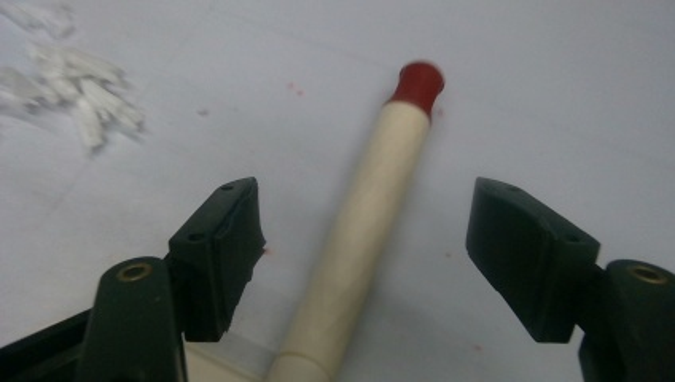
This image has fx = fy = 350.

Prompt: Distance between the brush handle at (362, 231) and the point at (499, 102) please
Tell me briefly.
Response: That's roughly 4.2 inches.

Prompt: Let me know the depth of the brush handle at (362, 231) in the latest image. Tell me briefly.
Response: Its depth is about 5.2 inches.

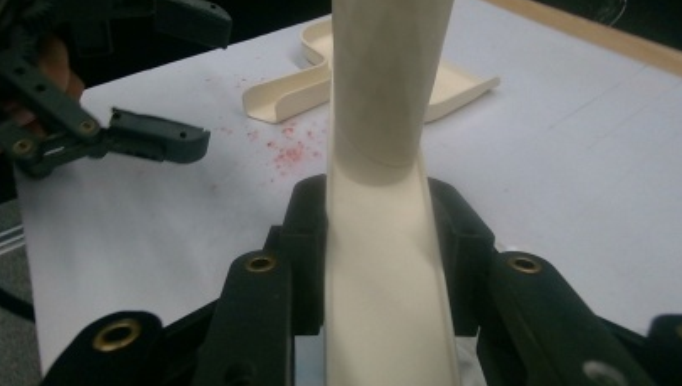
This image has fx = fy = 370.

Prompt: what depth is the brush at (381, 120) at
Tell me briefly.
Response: Its depth is about 3.5 inches.

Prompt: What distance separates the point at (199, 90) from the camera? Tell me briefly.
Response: The camera is 12.5 inches from the point at (199, 90).

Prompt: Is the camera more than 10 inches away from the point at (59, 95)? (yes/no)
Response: no

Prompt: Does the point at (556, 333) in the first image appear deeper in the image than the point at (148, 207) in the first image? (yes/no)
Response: no

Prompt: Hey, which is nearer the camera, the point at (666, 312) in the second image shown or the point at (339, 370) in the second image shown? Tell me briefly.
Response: Closer: the point at (339, 370) in the second image shown

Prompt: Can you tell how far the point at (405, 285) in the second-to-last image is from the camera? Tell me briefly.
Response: 5.3 inches.

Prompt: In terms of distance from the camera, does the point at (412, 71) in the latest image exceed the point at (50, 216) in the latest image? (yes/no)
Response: no

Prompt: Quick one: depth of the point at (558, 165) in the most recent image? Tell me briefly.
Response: About 9.7 inches.

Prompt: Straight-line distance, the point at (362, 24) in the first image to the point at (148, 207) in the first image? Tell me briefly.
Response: Just about 5.7 inches.

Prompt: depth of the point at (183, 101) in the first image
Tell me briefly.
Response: 6.3 inches.

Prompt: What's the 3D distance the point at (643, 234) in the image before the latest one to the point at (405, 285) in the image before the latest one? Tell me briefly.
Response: Roughly 4.6 inches.

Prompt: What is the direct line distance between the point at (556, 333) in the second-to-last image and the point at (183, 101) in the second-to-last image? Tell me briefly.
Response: About 6.4 inches apart.

